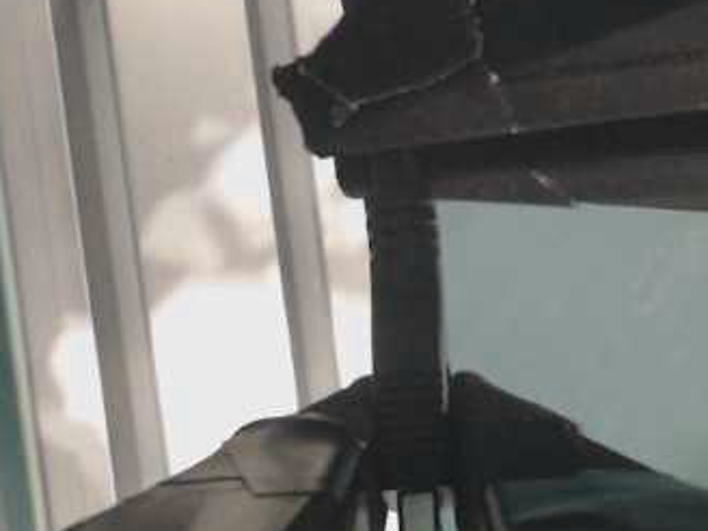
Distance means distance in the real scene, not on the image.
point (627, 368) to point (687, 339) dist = 1.8 cm
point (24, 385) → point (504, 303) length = 10.3 cm
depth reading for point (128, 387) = 17.5 cm
